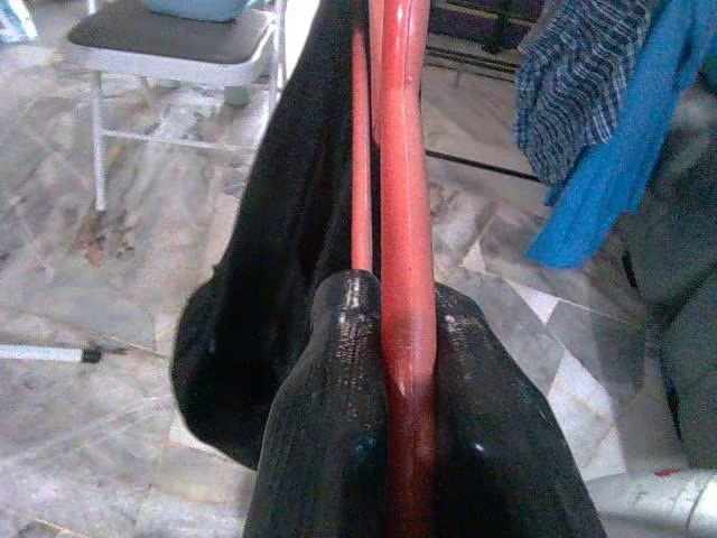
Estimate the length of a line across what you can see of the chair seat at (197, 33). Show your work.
Physical span: about 35.7 cm
Edges: (77, 24), (264, 39)
Span in pixels = sqrt((264 - 77)^2 + (39 - 24)^2) = 188 px
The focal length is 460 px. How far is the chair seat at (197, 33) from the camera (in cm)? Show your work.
Depth = focal length * physical span / span in pixels = 460 * 35.7 / 188 = 87.4 cm
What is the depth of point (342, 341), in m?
0.066
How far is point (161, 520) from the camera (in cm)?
74.0
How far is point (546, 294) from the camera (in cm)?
117.9
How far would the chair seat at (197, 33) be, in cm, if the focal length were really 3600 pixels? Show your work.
Depth = focal length * physical span / span in pixels = 3600 * 35.7 / 188 = 683.6 cm
